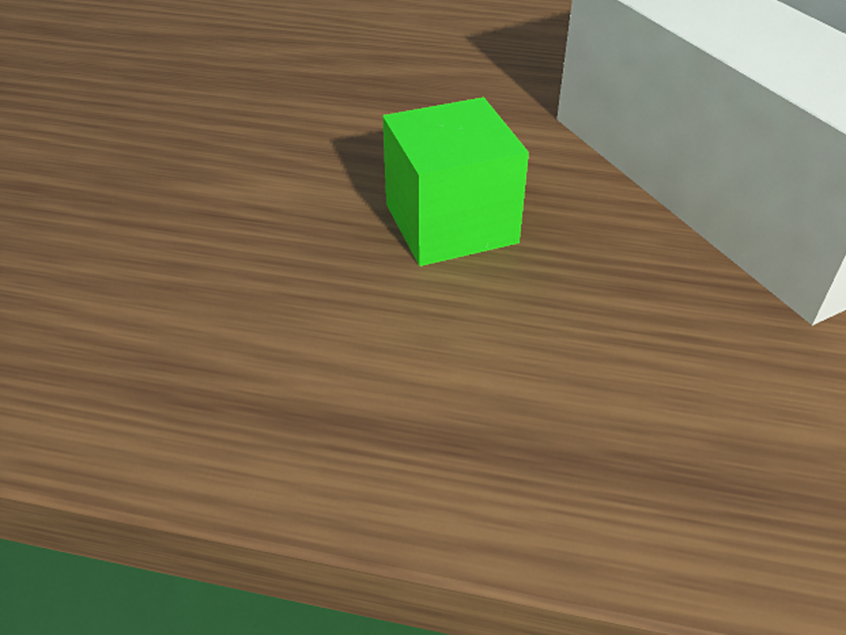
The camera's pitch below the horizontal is 45 deg.
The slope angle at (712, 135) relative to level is 90 deg.
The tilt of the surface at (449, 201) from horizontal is 90 deg.
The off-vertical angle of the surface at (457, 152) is 90 deg.
